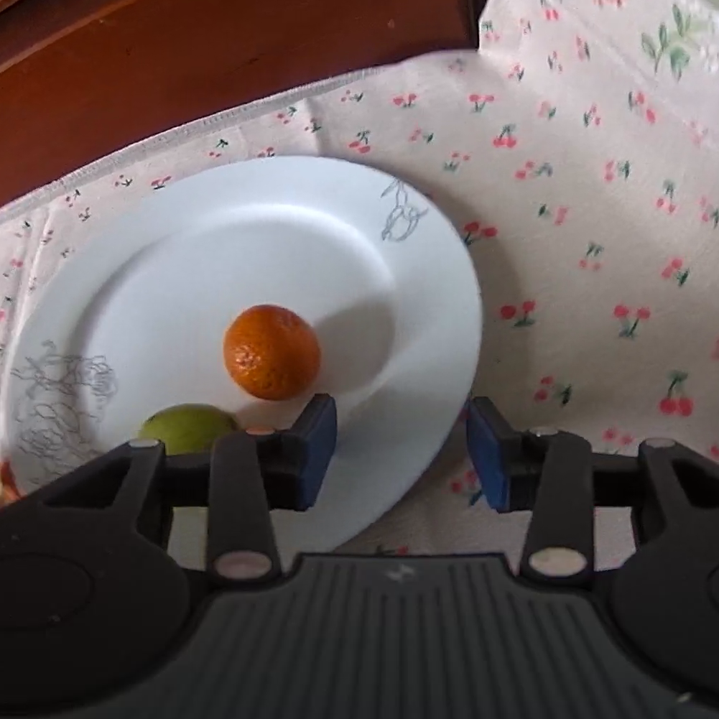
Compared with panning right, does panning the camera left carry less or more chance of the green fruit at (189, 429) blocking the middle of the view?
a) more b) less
a
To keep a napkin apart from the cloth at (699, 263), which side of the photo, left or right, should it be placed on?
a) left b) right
a
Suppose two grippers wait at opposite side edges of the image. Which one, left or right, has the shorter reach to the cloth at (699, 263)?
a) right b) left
a
